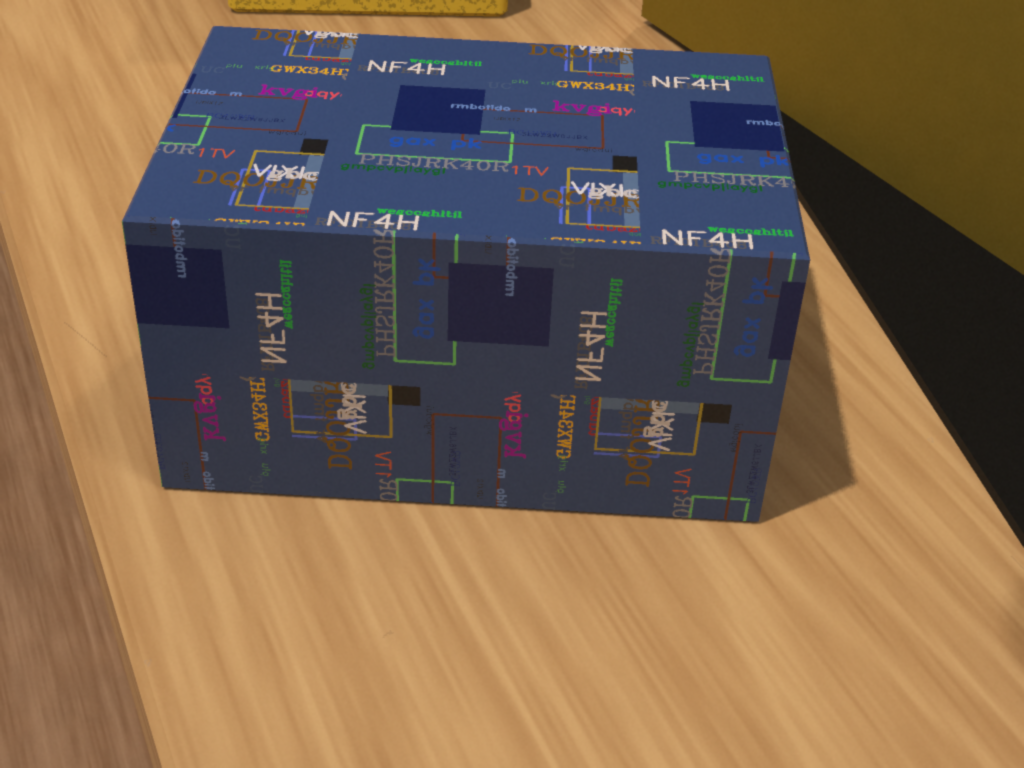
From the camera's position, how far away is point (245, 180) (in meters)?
0.271

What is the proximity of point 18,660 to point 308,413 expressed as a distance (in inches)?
38.83

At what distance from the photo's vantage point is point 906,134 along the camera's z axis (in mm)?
390

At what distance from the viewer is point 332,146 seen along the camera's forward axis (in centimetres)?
28.1

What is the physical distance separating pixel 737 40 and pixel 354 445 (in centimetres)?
21.2

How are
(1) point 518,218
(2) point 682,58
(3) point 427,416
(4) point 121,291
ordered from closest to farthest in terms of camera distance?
(1) point 518,218 → (3) point 427,416 → (2) point 682,58 → (4) point 121,291

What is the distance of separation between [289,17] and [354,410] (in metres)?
0.229

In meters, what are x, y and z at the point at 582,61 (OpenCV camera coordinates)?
(0.015, -0.068, 0.313)

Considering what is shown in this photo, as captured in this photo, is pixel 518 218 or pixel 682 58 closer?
pixel 518 218

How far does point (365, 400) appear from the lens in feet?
0.929

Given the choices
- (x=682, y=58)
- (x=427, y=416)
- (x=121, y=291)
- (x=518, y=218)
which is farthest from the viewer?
(x=121, y=291)

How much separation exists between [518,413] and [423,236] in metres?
0.043

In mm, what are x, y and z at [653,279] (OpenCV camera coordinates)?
(25, -19, 263)

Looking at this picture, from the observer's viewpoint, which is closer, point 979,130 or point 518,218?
point 518,218

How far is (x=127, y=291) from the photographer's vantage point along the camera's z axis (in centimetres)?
35.4

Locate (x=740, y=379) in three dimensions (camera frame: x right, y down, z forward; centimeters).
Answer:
(4.3, -0.1, 27.6)

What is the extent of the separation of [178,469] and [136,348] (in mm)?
51

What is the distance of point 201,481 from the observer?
0.298 meters

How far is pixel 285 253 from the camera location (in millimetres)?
263

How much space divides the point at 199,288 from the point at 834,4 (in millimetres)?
212

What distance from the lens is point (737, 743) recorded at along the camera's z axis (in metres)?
0.256

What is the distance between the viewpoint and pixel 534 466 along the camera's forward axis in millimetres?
292
